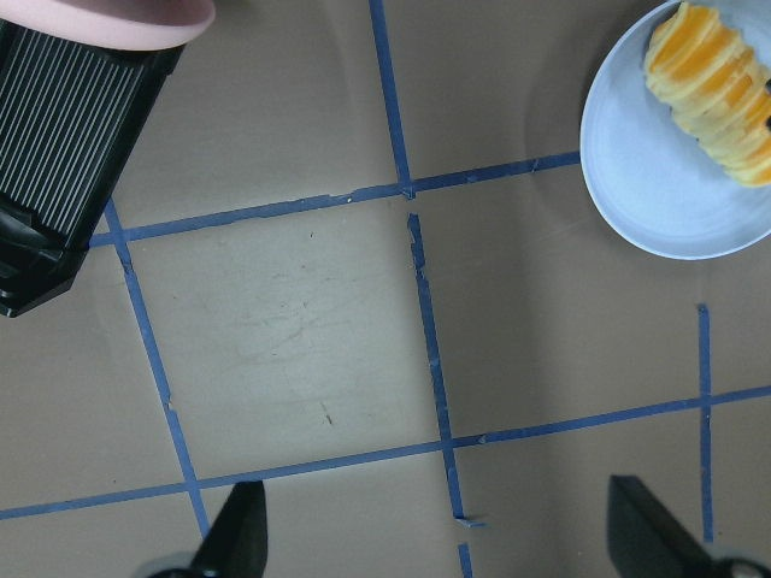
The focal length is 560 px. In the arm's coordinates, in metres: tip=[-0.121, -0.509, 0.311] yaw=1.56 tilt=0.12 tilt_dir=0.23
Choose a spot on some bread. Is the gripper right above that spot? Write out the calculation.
Bread: pixel (702, 71)
Going straight down, the gripper lands at: (394, 273)
Offset right in the image ~ 0.218 m
Offset up in the image ~ 0.147 m
Image right, in the arm's axes = (cos(yaw), sin(yaw)) = (cos(1.56), sin(1.56)) = (0.011, 1.000)
Image up, in the arm's axes = (-sin(yaw), cos(yaw)) = (-1.000, 0.011)
Move = offset right * image right + offset up * image up = 0.218 * (0.011, 1.000) + 0.147 * (-1.000, 0.011) = (-0.145, 0.220) m
Target = tip + move = (-0.121, -0.509) + (-0.145, 0.220) = (-0.266, -0.289) m
Distance to move = sqrt((-0.145)**2 + 0.220**2) = 0.263 m
Lined up (within 0.02 m)? 0.263 >= 0.02, so no
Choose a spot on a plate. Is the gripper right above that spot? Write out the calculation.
Plate: pixel (657, 187)
Going straight down, the gripper lands at: (394, 273)
Offset right in the image ~ 0.215 m
Offset up in the image ~ 0.065 m
Image right, in the arm's axes = (cos(yaw), sin(yaw)) = (cos(1.56), sin(1.56)) = (0.011, 1.000)
Image up, in the arm's axes = (-sin(yaw), cos(yaw)) = (-1.000, 0.011)
Move = offset right * image right + offset up * image up = 0.215 * (0.011, 1.000) + 0.065 * (-1.000, 0.011) = (-0.063, 0.216) m
Target = tip + move = (-0.121, -0.509) + (-0.063, 0.216) = (-0.184, -0.293) m
Distance to move = sqrt((-0.063)**2 + 0.216**2) = 0.225 m
Lined up (within 0.02 m)? 0.225 >= 0.02, so no
